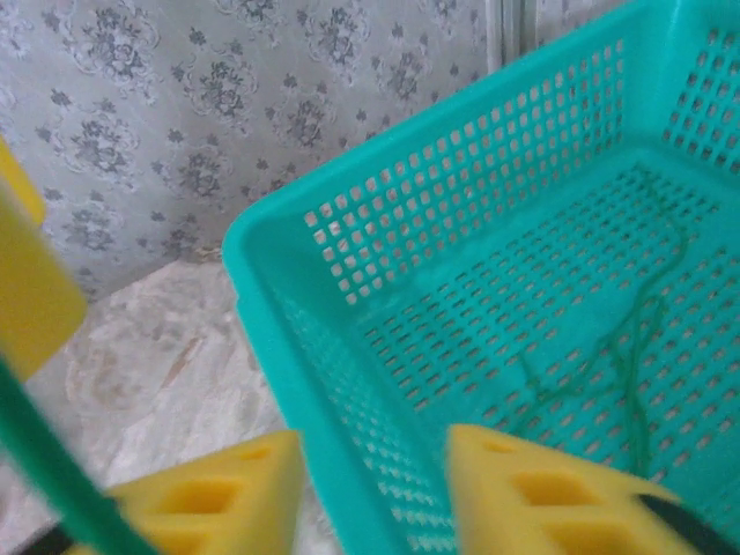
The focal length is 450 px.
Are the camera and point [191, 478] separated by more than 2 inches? Yes
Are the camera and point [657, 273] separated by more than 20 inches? No
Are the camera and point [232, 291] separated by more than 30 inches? No
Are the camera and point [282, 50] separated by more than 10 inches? Yes
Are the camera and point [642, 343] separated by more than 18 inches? No
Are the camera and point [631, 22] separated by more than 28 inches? No
